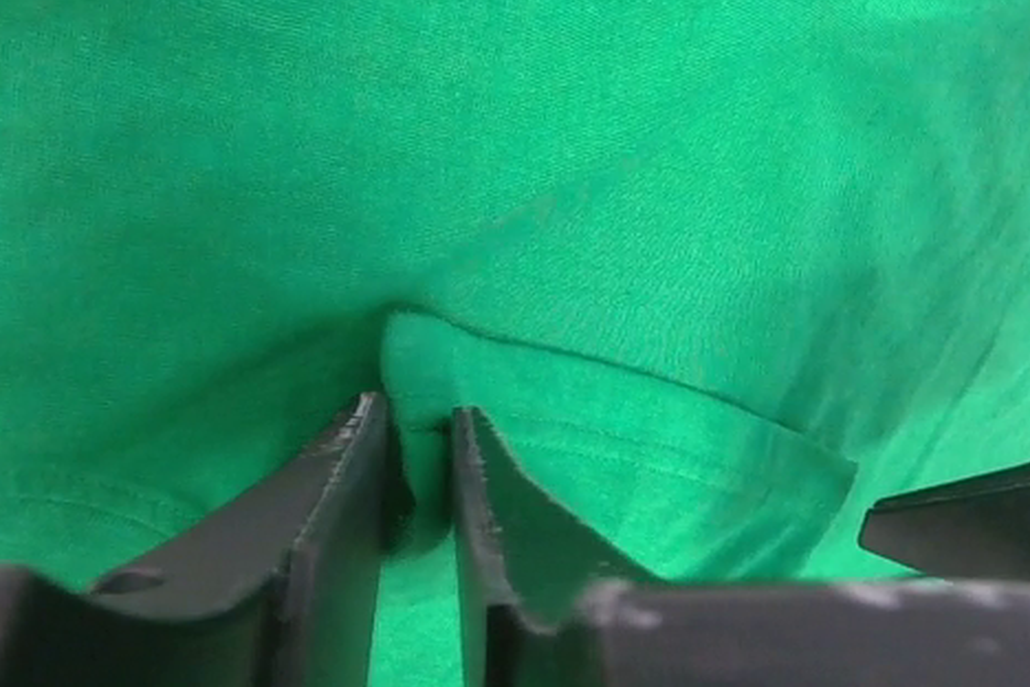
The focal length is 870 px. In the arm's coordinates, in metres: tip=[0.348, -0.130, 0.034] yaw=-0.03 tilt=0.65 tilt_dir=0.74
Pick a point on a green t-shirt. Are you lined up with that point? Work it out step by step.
Green t-shirt: at (678, 126)
Spot straight below the gripper: (387, 389)
Gap right in the image ~ 0.065 m
Gap up in the image ~ 0.041 m
Image right, in the arm's axes = (cos(yaw), sin(yaw)) = (cos(-0.03), sin(-0.03)) = (1.000, -0.030)
Image up, in the arm's axes = (-sin(yaw), cos(yaw)) = (0.030, 1.000)
Move = gap right * image right + gap up * image up = 0.065 * (1.000, -0.030) + 0.041 * (0.030, 1.000) = (0.066, 0.039) m
Goal = tip + move = (0.348, -0.130) + (0.066, 0.039) = (0.414, -0.091) m
Distance to move = sqrt(0.066**2 + 0.039**2) = 0.077 m
Lined up (within 0.02 m)? 0.077 >= 0.02, so no
